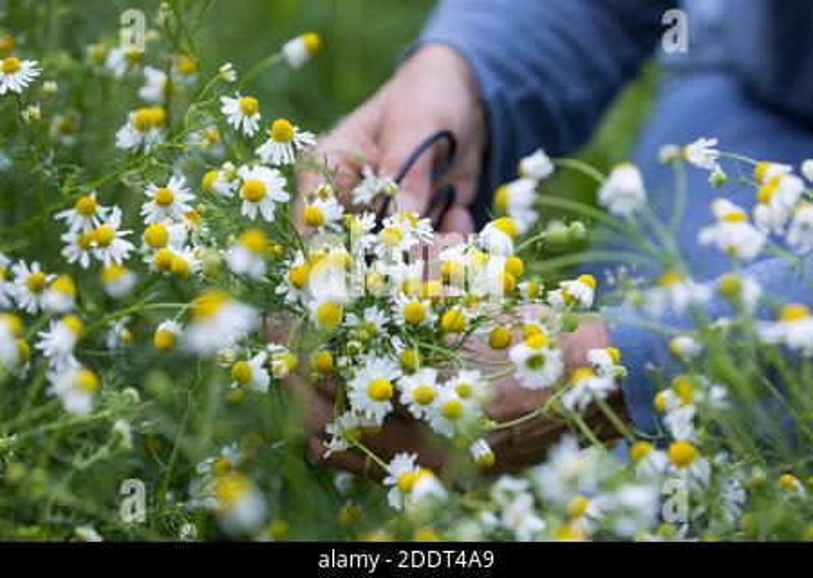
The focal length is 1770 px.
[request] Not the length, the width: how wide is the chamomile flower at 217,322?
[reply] 0.023 m
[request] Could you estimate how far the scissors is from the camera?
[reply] 0.788 m
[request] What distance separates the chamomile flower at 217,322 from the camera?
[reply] 0.559 m
